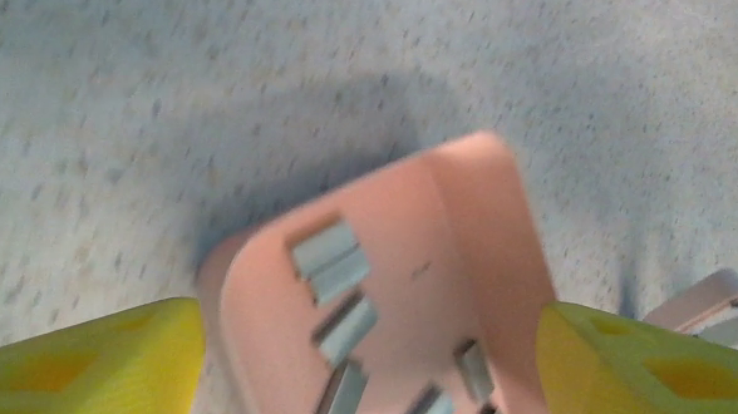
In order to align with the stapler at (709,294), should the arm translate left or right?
right
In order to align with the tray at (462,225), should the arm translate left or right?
right
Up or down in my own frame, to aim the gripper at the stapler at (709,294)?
down
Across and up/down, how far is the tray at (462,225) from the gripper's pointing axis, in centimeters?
right 4.4, down 6.4
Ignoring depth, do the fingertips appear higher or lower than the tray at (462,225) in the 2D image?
lower
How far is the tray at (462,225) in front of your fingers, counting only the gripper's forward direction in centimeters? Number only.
12.1
